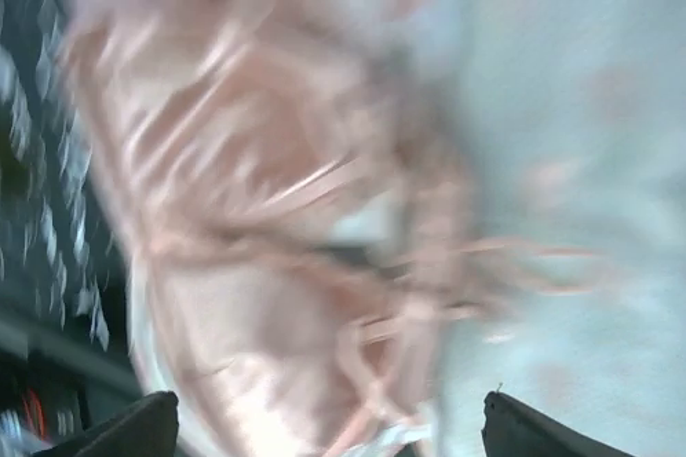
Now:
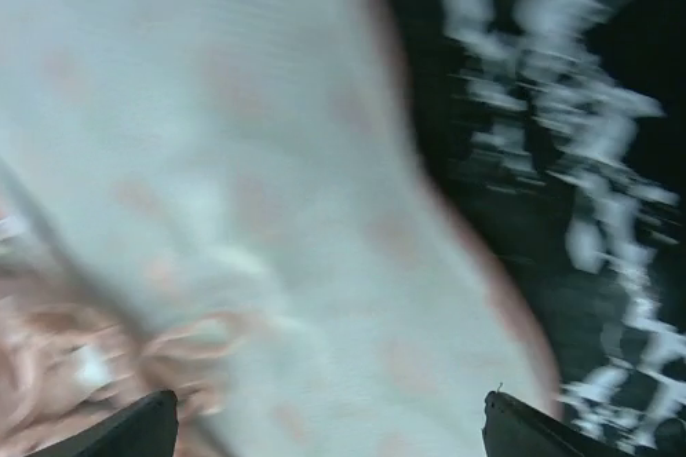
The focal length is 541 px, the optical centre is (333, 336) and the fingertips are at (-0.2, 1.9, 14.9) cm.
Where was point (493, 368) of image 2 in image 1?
out of view
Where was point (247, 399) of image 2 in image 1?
[521, 343]
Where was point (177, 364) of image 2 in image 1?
[481, 271]
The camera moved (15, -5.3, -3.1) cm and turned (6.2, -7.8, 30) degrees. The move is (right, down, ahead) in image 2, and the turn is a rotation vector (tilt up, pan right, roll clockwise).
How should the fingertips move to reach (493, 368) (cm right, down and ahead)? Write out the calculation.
Match in image 1: out of view, so can't triangulate
Estimated depth ≈ 19.3 cm
Right of the camera = (x - centre x) × depth / focal length = (493 - 333) × 19.3 / 541 = 5.7 cm
Down from the camera = (y - centre y) × depth / focal length = (368 - 336) × 19.3 / 541 = 1.1 cm
From the fingertips = (right, down, depth) - fingertips = (5.7, 1.1, 19.3) - (-0.2, 1.9, 14.9) = (5.9, -0.8, 4.4) cm
If I closed now, would that point be between the fingertips? no
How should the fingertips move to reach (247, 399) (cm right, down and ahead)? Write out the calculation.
Match in image 1: (521, 343)
Lens distortion: small
Corrected for the turn = (521, 343) rotated by (-6.2, 7.8, -30) degrees = (596, 281)
Disparity in x = 596 - 247 = 349 px
Pixels from centre = 596 - 333 = 263 px
Depth = (focal length × move right - pixels from centre × move ahead) / disparity = (541 × 15 - 263 × (-3.1)) / 349 = (8115 - (-815.3)) / 349 = 8930.3 / 349 = 25.6 cm
Right of the camera = (x - centre x) × depth / focal length = (247 - 333) × 25.6 / 541 = -4.1 cm
Down from the camera = (y - centre y) × depth / focal length = (399 - 336) × 25.6 / 541 = 3.0 cm
From the fingertips = (right, down, depth) - fingertips = (-4.1, 3.0, 25.6) - (-0.2, 1.9, 14.9) = (-3.9, 1.1, 10.7) cm
If I closed now, would that point be between the fingertips? no
